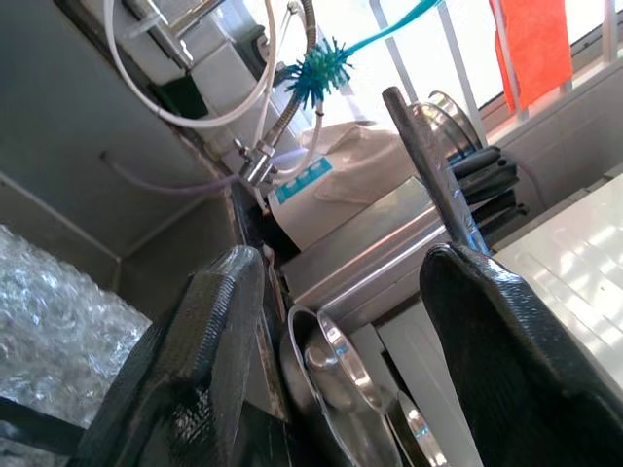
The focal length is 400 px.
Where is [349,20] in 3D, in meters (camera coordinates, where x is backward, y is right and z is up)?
(-0.620, 0.054, 0.340)

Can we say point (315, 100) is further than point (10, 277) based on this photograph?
Yes

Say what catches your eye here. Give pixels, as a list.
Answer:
- rod [433, 165]

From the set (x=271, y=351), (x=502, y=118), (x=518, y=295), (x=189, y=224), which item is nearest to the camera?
(x=518, y=295)

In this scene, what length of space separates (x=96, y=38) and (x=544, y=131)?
85.3 centimetres

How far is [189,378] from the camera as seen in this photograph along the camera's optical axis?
0.189 feet

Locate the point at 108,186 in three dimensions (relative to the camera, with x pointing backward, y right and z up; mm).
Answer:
(-556, -297, 68)

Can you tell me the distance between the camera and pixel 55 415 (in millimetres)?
117

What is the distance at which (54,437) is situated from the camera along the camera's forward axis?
115mm

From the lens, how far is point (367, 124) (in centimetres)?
59.7

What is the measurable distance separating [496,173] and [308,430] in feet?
1.197

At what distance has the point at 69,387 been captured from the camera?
124mm

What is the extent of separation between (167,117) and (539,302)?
0.539 metres

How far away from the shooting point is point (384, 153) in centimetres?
58.4

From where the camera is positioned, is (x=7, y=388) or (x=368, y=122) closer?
(x=7, y=388)

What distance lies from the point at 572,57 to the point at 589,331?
569mm

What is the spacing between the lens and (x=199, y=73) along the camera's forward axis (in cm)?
55.9

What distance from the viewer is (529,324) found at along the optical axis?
0.064 metres
